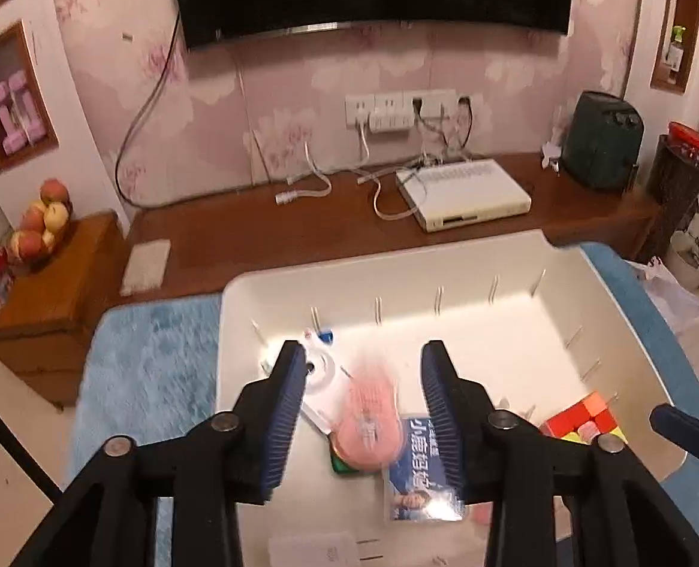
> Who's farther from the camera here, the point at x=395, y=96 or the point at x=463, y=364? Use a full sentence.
Comparing how far the point at x=395, y=96 and the point at x=463, y=364 are from the camera, the farther is the point at x=395, y=96.
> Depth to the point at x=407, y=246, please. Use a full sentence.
In camera coordinates, the point at x=407, y=246 has a depth of 83.9 centimeters.
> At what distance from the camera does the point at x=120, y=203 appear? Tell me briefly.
The depth at the point at x=120, y=203 is 92.4 centimeters.
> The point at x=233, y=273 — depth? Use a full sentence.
Looking through the camera, the point at x=233, y=273 is about 82.2 centimeters away.
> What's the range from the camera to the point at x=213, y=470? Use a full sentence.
The distance between the lens and the point at x=213, y=470 is 6.5 centimeters.
